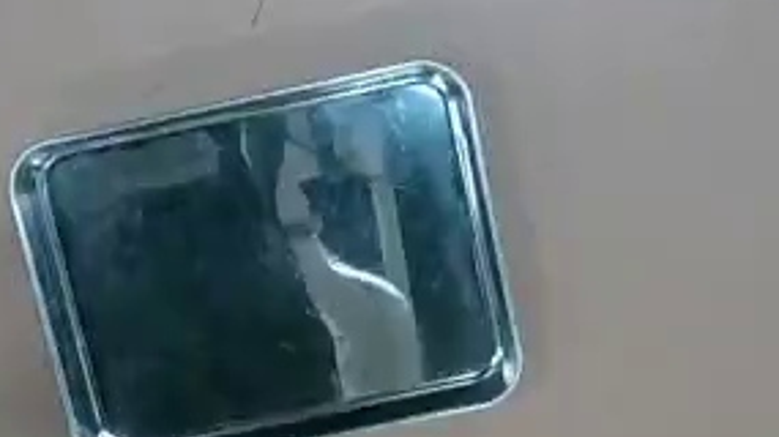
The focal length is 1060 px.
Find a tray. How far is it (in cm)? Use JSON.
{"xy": [266, 263], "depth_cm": 61.1}
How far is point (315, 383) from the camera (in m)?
0.620
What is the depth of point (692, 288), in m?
0.622
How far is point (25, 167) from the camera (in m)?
0.601
